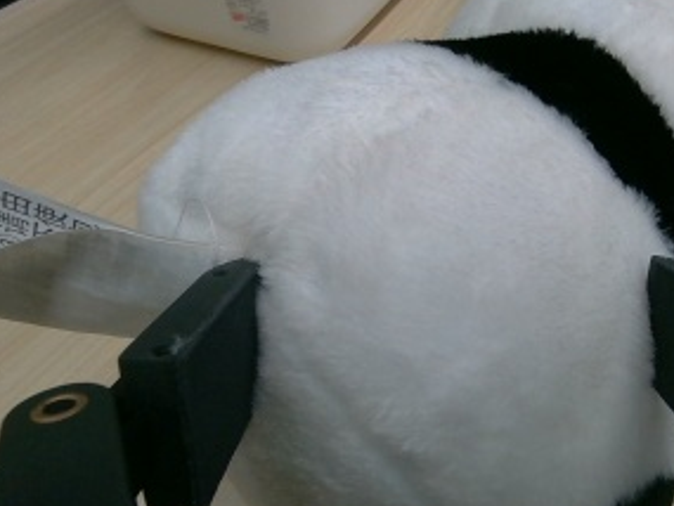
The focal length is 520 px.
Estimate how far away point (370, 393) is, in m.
0.079
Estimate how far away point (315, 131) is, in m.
0.090
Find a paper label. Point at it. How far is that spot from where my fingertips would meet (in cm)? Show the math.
Where the fingertips would meet: pixel (455, 287), depth ≈ 11.4 cm
Paper label: pixel (39, 254), depth ≈ 8.7 cm
Ahead = object depth - fingertip depth = 8.7 - 11.4 = -2.7 cm
Right of the fingertips ≈ -7.3 cm
Down from the fingertips ≈ -0.7 cm
Total distance = √(ahead² + right² + down²) = √((-2.7)² + (-7.3)² + (-0.7)²) = 7.8 cm
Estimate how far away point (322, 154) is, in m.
0.087
